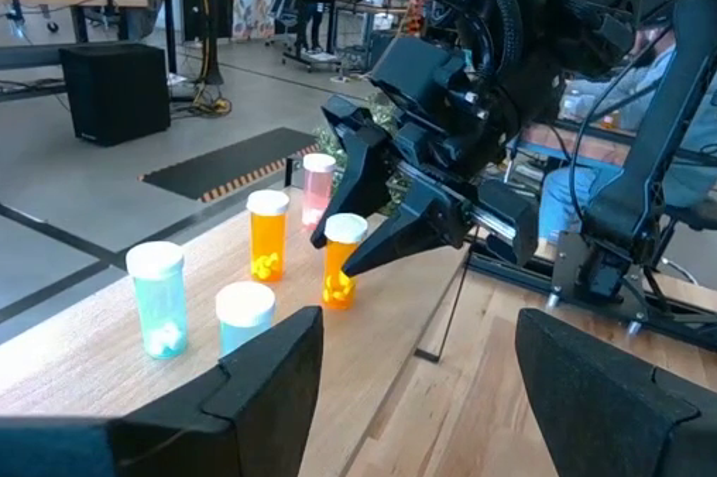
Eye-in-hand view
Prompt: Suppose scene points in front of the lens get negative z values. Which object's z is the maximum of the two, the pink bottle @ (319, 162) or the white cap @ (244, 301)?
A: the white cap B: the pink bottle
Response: A

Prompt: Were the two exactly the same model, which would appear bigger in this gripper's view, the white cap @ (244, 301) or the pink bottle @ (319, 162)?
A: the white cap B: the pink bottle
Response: A

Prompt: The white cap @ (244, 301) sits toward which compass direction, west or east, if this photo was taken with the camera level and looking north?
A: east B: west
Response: B

